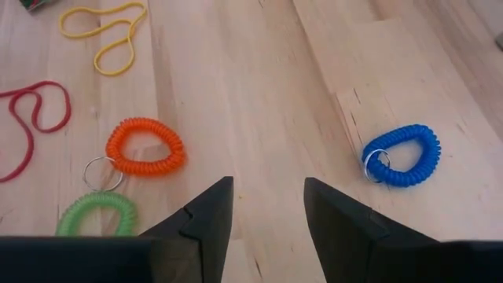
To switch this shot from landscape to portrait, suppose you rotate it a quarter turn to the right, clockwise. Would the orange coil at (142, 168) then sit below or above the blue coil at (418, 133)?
Above
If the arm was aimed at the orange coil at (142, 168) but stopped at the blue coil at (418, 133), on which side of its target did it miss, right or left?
Right
